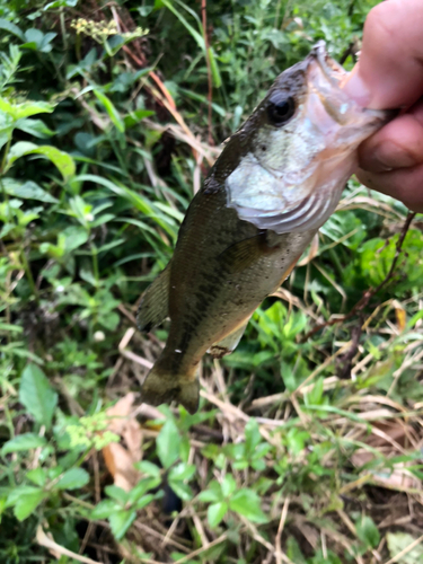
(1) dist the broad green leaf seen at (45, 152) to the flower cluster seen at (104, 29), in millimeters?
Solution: 122 mm.
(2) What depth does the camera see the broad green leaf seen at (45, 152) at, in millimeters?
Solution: 386 mm.
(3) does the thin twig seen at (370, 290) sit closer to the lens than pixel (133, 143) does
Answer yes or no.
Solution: Yes.
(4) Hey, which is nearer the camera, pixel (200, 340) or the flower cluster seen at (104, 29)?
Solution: Pixel (200, 340).
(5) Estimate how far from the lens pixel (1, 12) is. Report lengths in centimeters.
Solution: 40.8 cm.
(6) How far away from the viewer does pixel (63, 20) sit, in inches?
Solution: 16.9 in.
